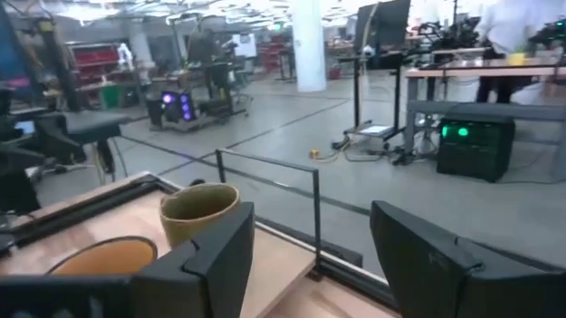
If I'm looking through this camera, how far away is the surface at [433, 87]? 2789 millimeters
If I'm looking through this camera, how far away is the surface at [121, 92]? 5165 millimeters
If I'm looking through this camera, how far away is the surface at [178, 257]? 65 millimeters
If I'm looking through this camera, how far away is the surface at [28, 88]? 788 millimeters
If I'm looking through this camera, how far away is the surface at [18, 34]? 763 millimeters
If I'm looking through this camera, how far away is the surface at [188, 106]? 4505 millimeters
